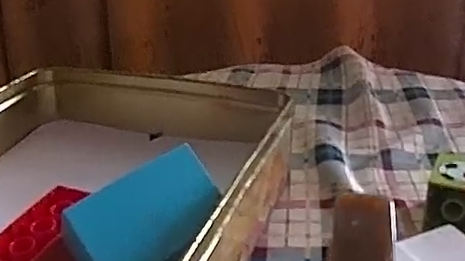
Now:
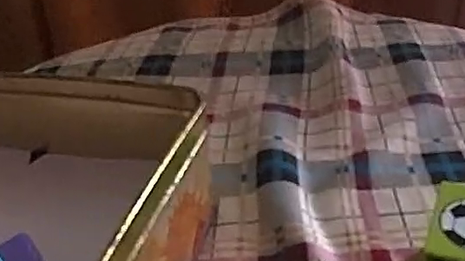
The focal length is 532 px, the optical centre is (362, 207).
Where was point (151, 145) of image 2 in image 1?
[248, 132]
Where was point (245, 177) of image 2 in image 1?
[307, 160]
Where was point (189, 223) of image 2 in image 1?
[277, 174]
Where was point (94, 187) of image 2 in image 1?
[204, 155]
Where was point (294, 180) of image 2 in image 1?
[341, 161]
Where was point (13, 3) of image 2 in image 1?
[83, 43]
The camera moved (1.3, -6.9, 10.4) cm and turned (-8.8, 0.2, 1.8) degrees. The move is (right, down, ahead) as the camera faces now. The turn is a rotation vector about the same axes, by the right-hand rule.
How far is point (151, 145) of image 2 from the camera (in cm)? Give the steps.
In image 1: (248, 132)
Lens distortion: too large to triangulate
Depth by eye ≈ 21.2 cm
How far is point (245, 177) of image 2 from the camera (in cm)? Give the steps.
In image 1: (307, 160)
Lens distortion: small
Corrected for the turn = (307, 160) rotated by (8.8, -0.2, -1.8) degrees = (301, 78)
Parallax in y = 78 - 177 = -99 px
Pixels from centre = 78 - 207 = -129 px
Depth = (focal length × move down - pixels from centre × move ahead) / parallax = (532 × (-6.9) - (-129) × 10.4) / (-99) = (-3670.8 - (-1341.6)) / (-99) = -2329.2 / (-99) = 23.5 cm
